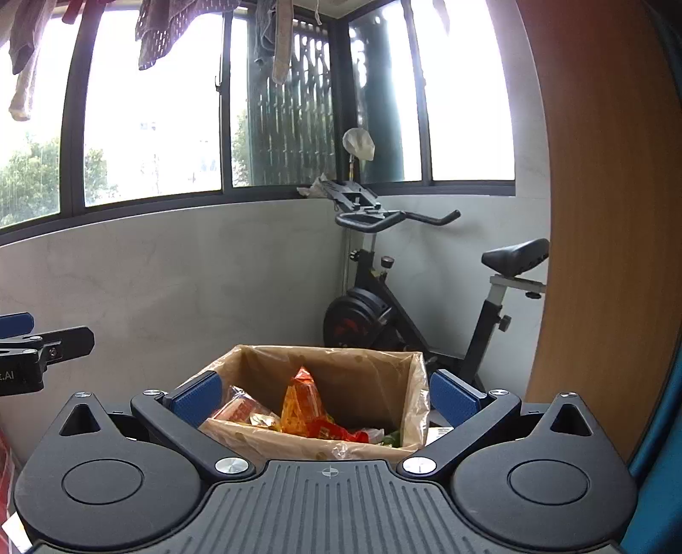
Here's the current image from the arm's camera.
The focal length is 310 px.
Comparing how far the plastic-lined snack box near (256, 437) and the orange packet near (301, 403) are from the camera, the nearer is the plastic-lined snack box.
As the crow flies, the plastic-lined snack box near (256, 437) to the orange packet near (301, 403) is 97 mm.
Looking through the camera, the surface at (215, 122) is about 1339 mm away.
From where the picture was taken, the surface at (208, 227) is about 1274 mm away.
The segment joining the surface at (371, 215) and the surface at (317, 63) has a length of 1355 mm.
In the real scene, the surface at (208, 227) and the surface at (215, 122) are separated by 582 mm, point to point.
